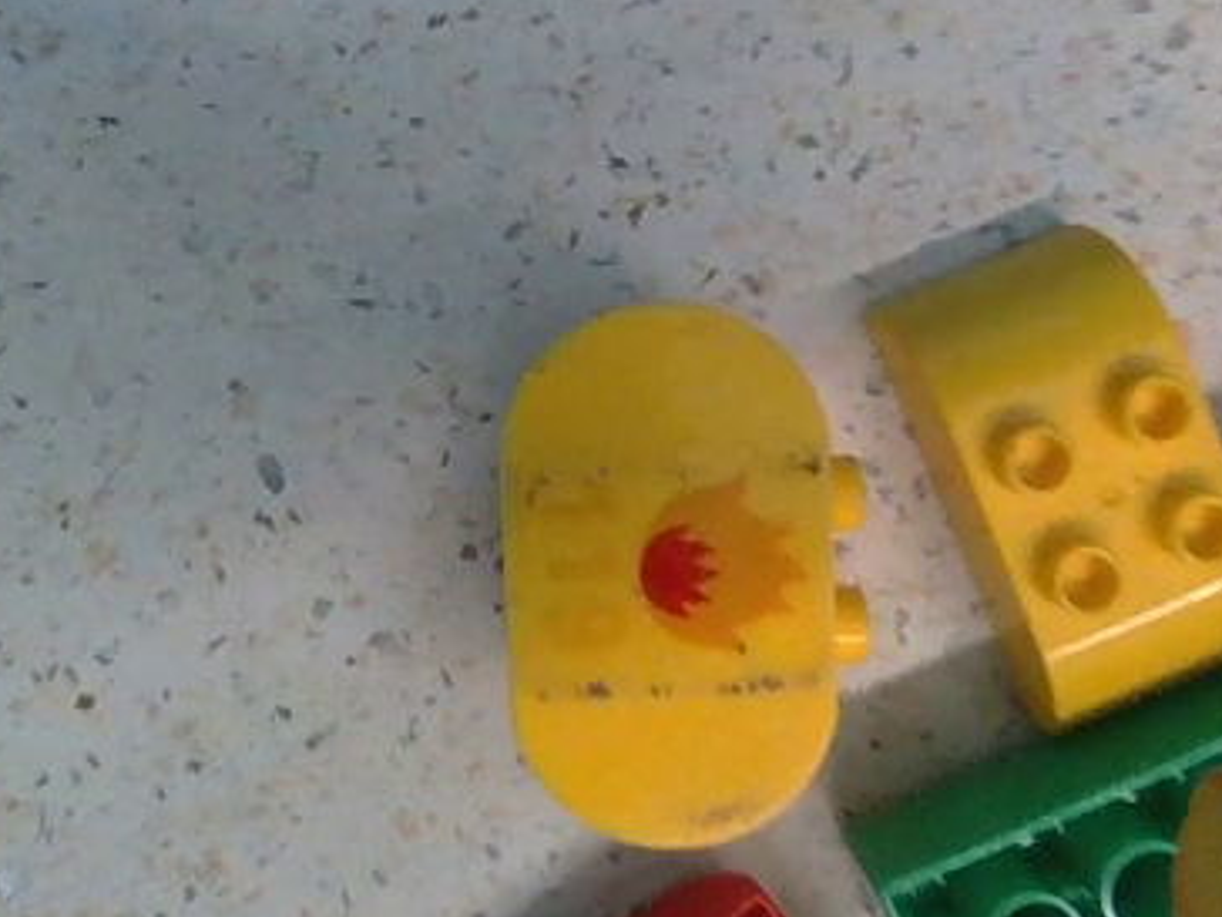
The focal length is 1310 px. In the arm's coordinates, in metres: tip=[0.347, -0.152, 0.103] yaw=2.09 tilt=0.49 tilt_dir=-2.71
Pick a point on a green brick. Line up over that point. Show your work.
Green brick: pixel (1018, 878)
Spot straight below the gripper: (542, 665)
Error right in the picture ≈ 0.060 m
Error up in the picture ≈ -0.031 m
Picture right, in the arm's axes = (cos(yaw), sin(yaw)) = (cos(2.09), sin(2.09)) = (-0.496, 0.868)
Picture up, in the arm's axes = (-sin(yaw), cos(yaw)) = (-0.868, -0.496)
Move = error right × picture right + error up × picture up = 0.060 × (-0.496, 0.868) + (-0.031) × (-0.868, -0.496) = (-0.003, 0.067) m
New position = tip + move = (0.347, -0.152) + (-0.003, 0.067) = (0.344, -0.085) m
Length of the move = √((-0.003)² + 0.067²) = 0.067 m
Already lined up (within 0.02 m)? 0.067 ≥ 0.02, so no
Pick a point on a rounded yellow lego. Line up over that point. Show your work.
Rounded yellow lego: pixel (683, 626)
Spot straight below the gripper: (542, 665)
Error right in the picture ≈ 0.016 m
Error up in the picture ≈ 0.004 m
Picture right, in the arm's axes = (cos(yaw), sin(yaw)) = (cos(2.09), sin(2.09)) = (-0.496, 0.868)
Picture up, in the arm's axes = (-sin(yaw), cos(yaw)) = (-0.868, -0.496)
Move = error right × picture right + error up × picture up = 0.016 × (-0.496, 0.868) + 0.004 × (-0.868, -0.496) = (-0.011, 0.012) m
New position = tip + move = (0.347, -0.152) + (-0.011, 0.012) = (0.336, -0.140) m
Length of the move = √((-0.011)² + 0.012²) = 0.016 m
Already lined up (within 0.02 m)? 0.016 < 0.02, so yes
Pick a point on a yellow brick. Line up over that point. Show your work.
Yellow brick: pixel (1039, 367)
Spot straight below the gripper: (542, 665)
Error right in the picture ≈ 0.062 m
Error up in the picture ≈ 0.034 m
Picture right, in the arm's axes = (cos(yaw), sin(yaw)) = (cos(2.09), sin(2.09)) = (-0.496, 0.868)
Picture up, in the arm's axes = (-sin(yaw), cos(yaw)) = (-0.868, -0.496)
Move = error right × picture right + error up × picture up = 0.062 × (-0.496, 0.868) + 0.034 × (-0.868, -0.496) = (-0.060, 0.037) m
New position = tip + move = (0.347, -0.152) + (-0.060, 0.037) = (0.287, -0.115) m
Length of the move = √((-0.060)² + 0.037²) = 0.070 m
Already lined up (within 0.02 m)? 0.070 ≥ 0.02, so no
